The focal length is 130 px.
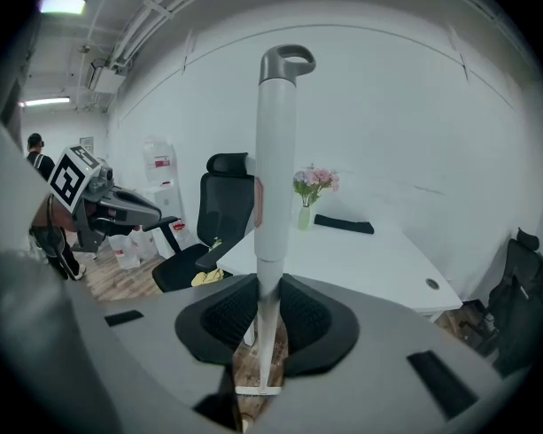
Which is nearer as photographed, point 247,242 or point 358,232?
point 247,242

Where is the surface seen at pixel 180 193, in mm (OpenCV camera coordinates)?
(-970, -244, 1251)

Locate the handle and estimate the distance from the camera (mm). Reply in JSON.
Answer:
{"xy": [271, 165], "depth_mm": 71}

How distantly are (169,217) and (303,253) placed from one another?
2.905ft

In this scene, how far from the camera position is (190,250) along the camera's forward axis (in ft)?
3.024

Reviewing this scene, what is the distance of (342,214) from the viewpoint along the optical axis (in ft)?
2.582

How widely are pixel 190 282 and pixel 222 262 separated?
0.452m

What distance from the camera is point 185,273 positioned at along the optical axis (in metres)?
0.719

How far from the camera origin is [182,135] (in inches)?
39.38

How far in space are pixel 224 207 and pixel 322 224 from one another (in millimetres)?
648

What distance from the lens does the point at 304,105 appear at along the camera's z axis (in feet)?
2.088

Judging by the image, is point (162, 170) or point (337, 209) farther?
point (162, 170)

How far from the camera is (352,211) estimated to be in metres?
0.756

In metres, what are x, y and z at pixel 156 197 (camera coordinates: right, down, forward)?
(-1.077, -0.179, 1.018)

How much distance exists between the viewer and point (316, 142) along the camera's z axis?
694 millimetres

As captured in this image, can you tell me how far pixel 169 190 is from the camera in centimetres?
114.2

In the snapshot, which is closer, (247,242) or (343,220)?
(247,242)

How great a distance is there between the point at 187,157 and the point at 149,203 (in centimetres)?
115.7
